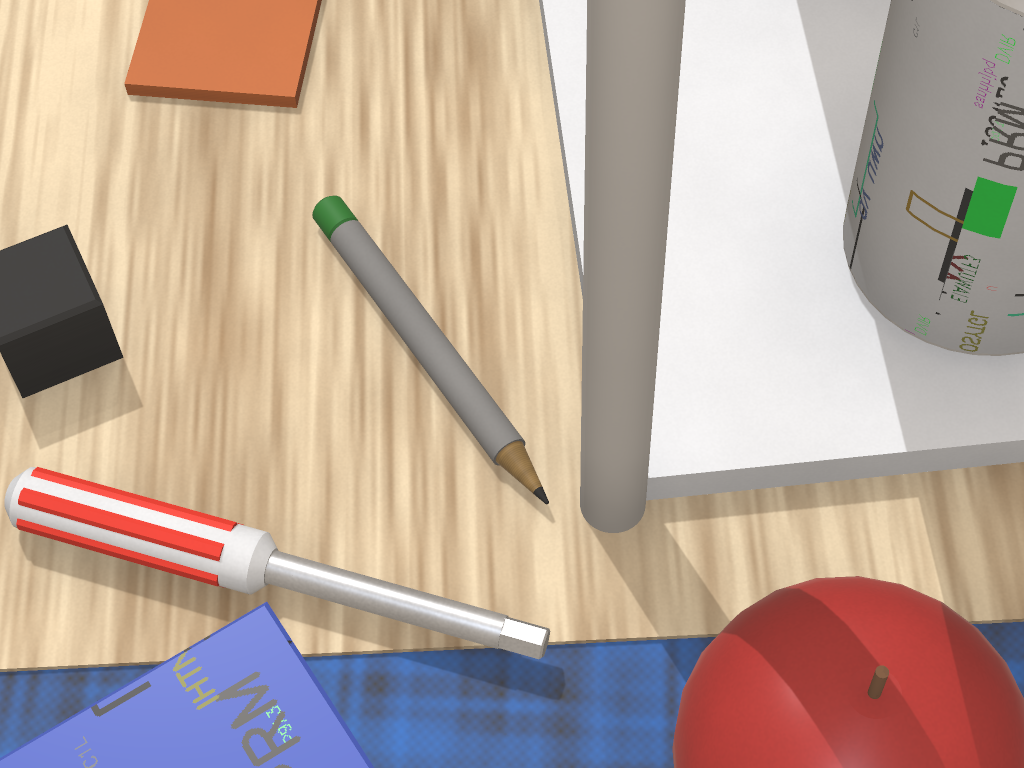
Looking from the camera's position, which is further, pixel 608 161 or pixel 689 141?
pixel 689 141

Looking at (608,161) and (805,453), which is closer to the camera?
(608,161)

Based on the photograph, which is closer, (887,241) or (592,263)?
(592,263)

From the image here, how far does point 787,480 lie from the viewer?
17.32 inches

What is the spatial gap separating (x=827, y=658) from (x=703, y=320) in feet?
0.405

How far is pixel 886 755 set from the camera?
34.2 centimetres

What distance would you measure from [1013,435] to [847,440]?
39 mm

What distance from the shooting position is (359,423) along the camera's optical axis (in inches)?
17.89

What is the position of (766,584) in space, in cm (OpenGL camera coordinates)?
(5.9, -4.6, -42.9)

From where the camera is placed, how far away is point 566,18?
1.661 ft

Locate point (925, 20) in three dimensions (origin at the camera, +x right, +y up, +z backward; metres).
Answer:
(0.083, 0.073, -0.371)

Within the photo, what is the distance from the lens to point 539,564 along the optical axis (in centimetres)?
43.3

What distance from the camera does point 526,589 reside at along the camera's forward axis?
430mm

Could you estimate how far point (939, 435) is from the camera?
1.430 feet

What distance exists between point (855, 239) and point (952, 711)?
13.8 centimetres

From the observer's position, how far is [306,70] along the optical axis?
0.514 metres

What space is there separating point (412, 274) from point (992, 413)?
149 millimetres
